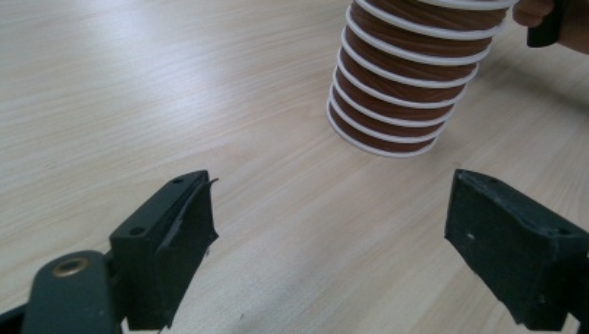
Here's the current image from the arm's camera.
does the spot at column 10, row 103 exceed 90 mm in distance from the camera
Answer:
yes
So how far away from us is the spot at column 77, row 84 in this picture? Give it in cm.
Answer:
roughly 23.9 cm
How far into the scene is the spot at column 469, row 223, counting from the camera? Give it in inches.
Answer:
roughly 3.4 in
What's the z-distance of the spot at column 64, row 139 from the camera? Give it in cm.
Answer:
roughly 20.2 cm
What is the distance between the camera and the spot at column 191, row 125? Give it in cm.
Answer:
roughly 22.2 cm
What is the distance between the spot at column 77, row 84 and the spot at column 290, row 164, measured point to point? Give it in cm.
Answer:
roughly 17.6 cm
